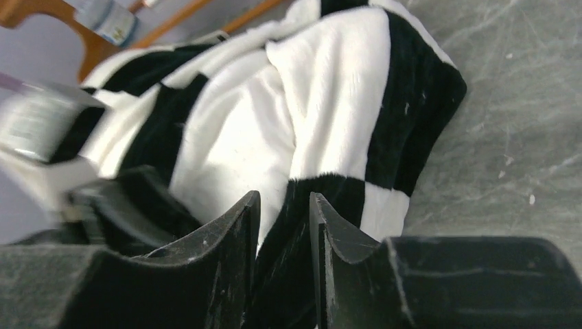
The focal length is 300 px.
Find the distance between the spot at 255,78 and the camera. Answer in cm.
The spot at 255,78 sits about 23.4cm away.
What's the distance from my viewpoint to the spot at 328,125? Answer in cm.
That's 20.4cm.
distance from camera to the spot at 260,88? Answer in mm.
It's roughly 230mm from the lens.
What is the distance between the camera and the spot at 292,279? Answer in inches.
Estimated at 7.5in.
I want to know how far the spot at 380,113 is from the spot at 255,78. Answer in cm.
It comes to 10.0cm.
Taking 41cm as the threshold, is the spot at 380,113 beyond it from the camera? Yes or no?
No.
